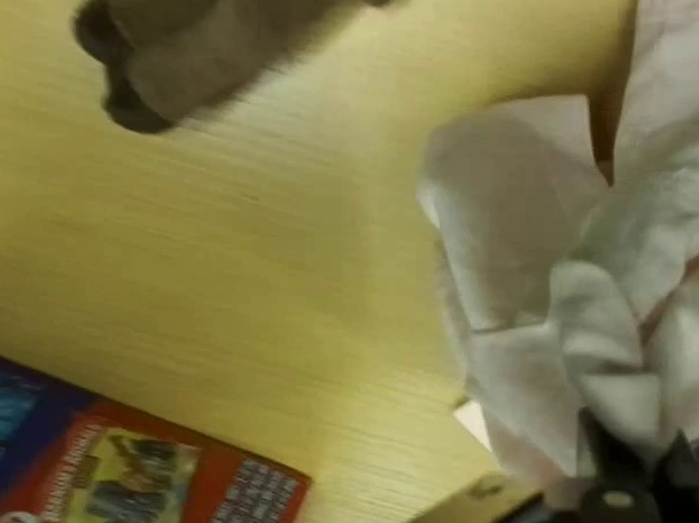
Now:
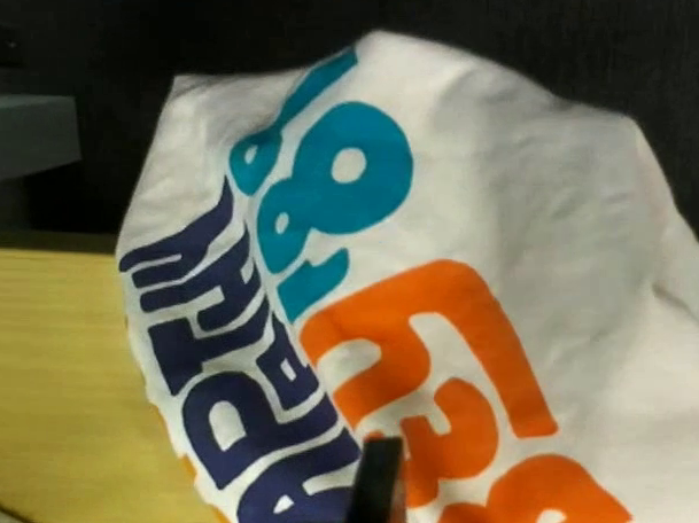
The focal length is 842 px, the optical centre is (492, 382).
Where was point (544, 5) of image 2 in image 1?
out of view
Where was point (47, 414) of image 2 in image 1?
out of view
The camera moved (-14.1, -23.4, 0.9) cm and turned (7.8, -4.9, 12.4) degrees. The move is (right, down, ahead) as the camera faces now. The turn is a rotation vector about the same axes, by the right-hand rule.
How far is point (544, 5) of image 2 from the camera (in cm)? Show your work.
Same point in image 1: out of view, so can't triangulate
Estimated depth ≈ 92.0 cm
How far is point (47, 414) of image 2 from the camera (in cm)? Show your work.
Same point in image 1: out of view, so can't triangulate
Estimated depth ≈ 30.7 cm
